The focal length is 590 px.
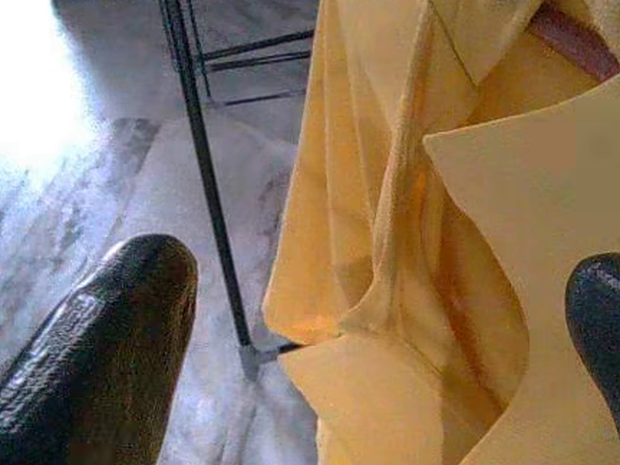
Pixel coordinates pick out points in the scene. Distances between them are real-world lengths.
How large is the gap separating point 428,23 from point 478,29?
1.6cm

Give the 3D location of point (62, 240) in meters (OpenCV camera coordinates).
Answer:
(-0.424, 0.014, 1.036)

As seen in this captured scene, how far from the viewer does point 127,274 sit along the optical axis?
3.20 inches

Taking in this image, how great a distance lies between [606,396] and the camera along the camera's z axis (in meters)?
0.087

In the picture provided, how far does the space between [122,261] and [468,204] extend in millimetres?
96

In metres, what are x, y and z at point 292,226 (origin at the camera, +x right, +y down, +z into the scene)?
(-0.010, -0.004, 0.332)

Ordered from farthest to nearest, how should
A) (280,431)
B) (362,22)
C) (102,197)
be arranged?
(102,197) > (280,431) > (362,22)

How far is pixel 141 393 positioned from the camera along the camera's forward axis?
7.7 cm

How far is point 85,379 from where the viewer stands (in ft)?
0.212

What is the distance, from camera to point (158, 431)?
87 mm

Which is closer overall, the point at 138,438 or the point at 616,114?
the point at 138,438

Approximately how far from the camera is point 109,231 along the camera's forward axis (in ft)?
3.436

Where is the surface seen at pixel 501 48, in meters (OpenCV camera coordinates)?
(0.050, -0.048, 0.150)

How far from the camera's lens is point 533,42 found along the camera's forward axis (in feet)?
0.485

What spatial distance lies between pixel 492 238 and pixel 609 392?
0.064 m

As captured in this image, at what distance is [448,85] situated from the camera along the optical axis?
6.64 inches

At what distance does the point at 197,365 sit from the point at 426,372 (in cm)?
68.5

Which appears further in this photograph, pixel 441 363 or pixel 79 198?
pixel 79 198

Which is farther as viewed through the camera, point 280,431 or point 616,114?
point 280,431

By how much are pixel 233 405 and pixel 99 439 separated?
0.805m

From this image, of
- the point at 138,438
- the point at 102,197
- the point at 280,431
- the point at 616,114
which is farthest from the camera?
the point at 102,197

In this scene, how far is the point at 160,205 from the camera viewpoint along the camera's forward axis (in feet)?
3.553

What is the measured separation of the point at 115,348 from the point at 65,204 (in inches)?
43.56
